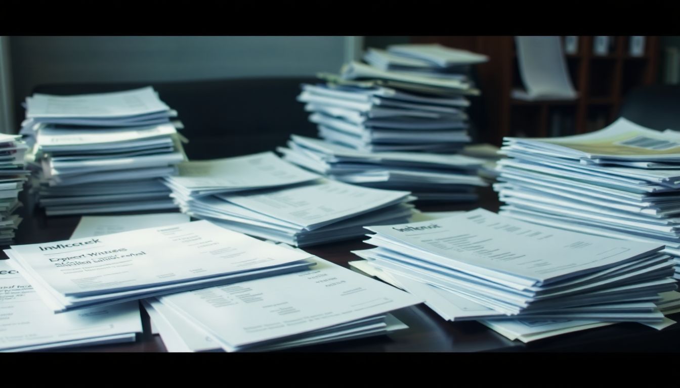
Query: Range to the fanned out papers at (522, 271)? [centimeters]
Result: approximately 88.6 cm
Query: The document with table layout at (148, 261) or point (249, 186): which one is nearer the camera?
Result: the document with table layout at (148, 261)
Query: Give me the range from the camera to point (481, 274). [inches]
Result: approximately 35.3 in
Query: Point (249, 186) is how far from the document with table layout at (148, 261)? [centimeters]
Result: approximately 24.6 cm
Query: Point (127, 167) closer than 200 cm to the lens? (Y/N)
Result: Y
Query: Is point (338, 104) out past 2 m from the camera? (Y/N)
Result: N
